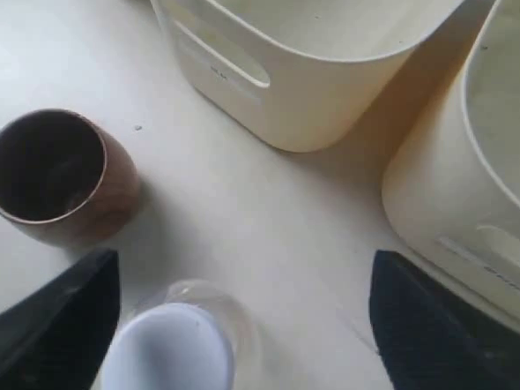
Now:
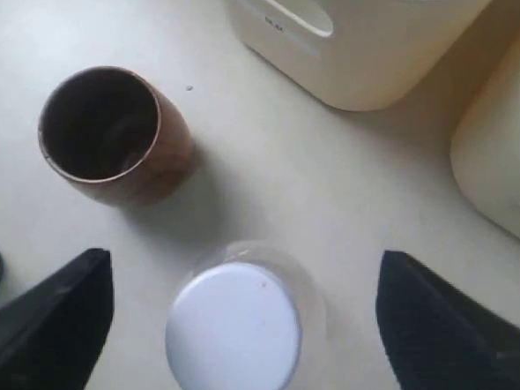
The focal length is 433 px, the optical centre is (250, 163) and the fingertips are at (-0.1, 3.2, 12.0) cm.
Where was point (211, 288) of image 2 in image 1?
[149, 328]
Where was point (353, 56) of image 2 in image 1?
[290, 105]
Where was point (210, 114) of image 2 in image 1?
[158, 153]
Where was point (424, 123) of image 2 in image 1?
[359, 163]
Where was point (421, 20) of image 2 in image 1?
[346, 79]
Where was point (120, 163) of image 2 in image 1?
[64, 204]
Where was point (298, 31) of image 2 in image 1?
[240, 80]
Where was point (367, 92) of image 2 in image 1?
[306, 136]
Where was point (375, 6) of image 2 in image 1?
[305, 66]
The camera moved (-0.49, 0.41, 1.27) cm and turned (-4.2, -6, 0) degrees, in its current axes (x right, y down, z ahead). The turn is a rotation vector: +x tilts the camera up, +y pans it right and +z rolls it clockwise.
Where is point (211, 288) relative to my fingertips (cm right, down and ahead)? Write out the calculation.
Match in image 1: (149, 328)
Lens distortion: small
With the camera's turn undone = (149, 328) rotated by (4.2, 6, 0) degrees = (198, 290)
Parallax in x = 198 − 211 = -13 px
Pixels from centre = 198 − 250 = -52 px
Depth = (focal length × move right − pixels from centre × move ahead) / parallax = (433 × (-0.49) − (-52) × 1.27) / (-13) = (-212.17 − (-66.04)) / (-13) = -146.13 / (-13) = 11.2 cm
Right of the camera = (x − centre x) × depth / focal length = (211 − 250) × 11.2 / 433 = -1.0 cm
Down from the camera = (y − centre y) × depth / focal length = (288 − 163) × 11.2 / 433 = 3.2 cm
From the fingertips = (right, down, depth) − fingertips = (-1.0, 3.2, 11.2) − (-0.1, 3.2, 12.0) = (-0.9, 0.0, -0.8) cm
Is that point where the fingertips would close? yes
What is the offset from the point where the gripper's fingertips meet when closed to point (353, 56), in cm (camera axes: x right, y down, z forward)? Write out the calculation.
Match in image 1: (290, 105)
Lens distortion: small
With the camera's turn undone = (290, 105) rotated by (4.2, 6, 0) degrees = (337, 71)
Parallax in x = 337 − 353 = -16 px
Pixels from centre = 337 − 250 = 87 px
Depth = (focal length × move right − pixels from centre × move ahead) / parallax = (433 × (-0.49) − 87 × 1.27) / (-16) = (-212.17 − 110.49) / (-16) = -322.66 / (-16) = 20.2 cm
Right of the camera = (x − centre x) × depth / focal length = (353 − 250) × 20.2 / 433 = 4.8 cm
Down from the camera = (y − centre y) × depth / focal length = (56 − 163) × 20.2 / 433 = -5.0 cm
From the fingertips = (right, down, depth) − fingertips = (4.8, -5.0, 20.2) − (-0.1, 3.2, 12.0) = (4.9, -8.2, 8.2) cm
Is that point where the fingertips would close? no
